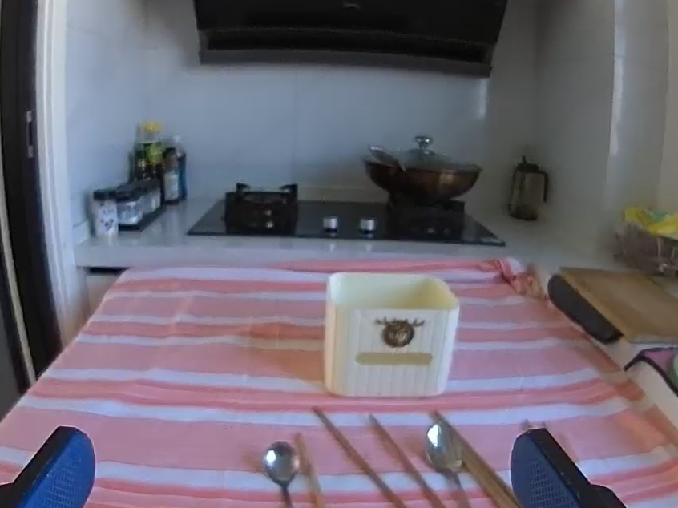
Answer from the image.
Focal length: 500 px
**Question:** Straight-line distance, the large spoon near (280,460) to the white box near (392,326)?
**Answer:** 0.209 m.

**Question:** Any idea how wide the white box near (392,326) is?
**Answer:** 0.160 m.

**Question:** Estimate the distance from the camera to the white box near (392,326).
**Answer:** 0.581 m.

